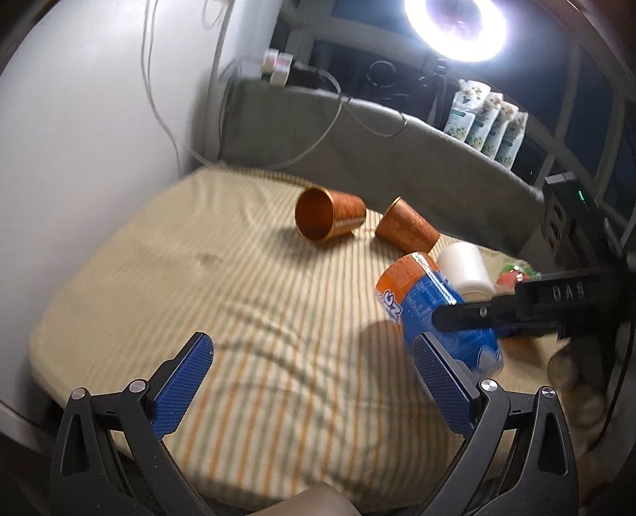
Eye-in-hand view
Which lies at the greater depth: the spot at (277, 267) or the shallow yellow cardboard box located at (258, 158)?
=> not visible
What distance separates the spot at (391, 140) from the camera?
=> around 16.6 inches
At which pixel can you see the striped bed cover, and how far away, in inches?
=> (199, 302), 8.0 inches
